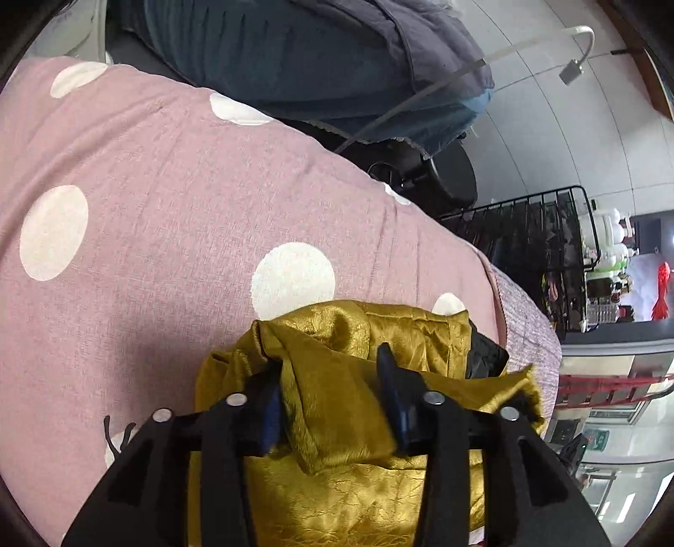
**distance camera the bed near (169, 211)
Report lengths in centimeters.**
15.7 cm

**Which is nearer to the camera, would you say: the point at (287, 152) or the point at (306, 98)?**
the point at (287, 152)

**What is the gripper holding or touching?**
A shiny gold-coloured cloth

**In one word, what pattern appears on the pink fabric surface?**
Dots

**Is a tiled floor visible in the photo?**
Yes, a tiled floor is visible.

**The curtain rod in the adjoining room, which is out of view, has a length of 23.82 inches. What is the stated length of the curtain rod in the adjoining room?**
23.82 inches

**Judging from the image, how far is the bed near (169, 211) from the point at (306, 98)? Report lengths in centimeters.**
59.9 cm

